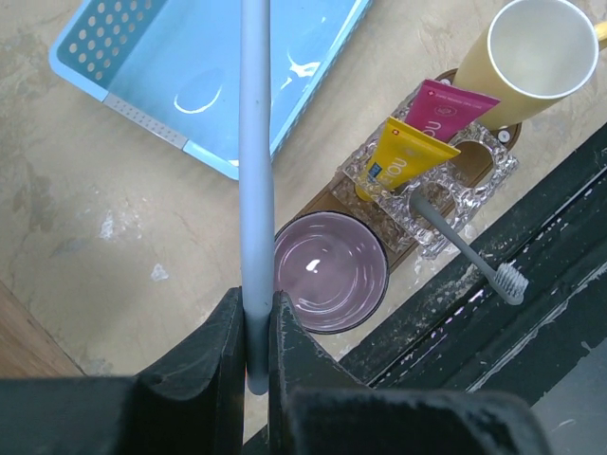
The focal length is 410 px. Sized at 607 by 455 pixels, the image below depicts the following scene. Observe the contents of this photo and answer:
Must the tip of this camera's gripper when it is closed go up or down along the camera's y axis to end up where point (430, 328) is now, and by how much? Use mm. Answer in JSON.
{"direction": "down", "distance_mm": 74}

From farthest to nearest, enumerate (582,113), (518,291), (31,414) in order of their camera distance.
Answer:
(582,113)
(518,291)
(31,414)

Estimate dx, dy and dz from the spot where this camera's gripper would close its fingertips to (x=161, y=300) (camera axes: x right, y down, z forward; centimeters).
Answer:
(-12.6, 4.7, 24.9)

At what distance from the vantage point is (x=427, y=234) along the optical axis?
309 mm

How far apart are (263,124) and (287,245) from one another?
8.89 inches

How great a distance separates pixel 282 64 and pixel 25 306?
0.358 metres

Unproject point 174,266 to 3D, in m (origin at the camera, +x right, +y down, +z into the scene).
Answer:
(-0.130, 0.039, 0.402)

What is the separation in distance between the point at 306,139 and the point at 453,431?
1.333 ft

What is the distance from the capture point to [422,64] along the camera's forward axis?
1.442ft

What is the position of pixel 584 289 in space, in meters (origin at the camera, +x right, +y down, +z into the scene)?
(0.275, 0.061, 0.412)

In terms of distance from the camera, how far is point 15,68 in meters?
0.417

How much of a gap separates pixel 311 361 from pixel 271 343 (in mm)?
14

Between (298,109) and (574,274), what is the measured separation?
0.317 m

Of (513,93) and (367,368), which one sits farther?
(367,368)

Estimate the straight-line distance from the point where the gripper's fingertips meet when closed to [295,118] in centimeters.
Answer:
22.7

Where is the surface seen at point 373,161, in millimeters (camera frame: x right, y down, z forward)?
(50, -48, 301)

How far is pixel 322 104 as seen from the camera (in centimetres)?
42.9

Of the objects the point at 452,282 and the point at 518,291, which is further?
the point at 452,282

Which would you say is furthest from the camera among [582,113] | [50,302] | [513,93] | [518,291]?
[582,113]

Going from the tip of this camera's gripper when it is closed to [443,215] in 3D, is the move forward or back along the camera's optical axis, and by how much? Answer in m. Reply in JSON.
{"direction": "forward", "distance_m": 0.169}

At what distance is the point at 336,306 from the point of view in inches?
13.67

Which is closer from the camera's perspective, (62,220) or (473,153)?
(473,153)

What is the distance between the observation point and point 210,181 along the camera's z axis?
413 mm

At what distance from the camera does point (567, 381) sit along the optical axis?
1.315 feet

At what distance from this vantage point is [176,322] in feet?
1.297

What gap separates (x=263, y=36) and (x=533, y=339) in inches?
16.07

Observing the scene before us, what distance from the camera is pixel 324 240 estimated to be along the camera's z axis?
1.159ft
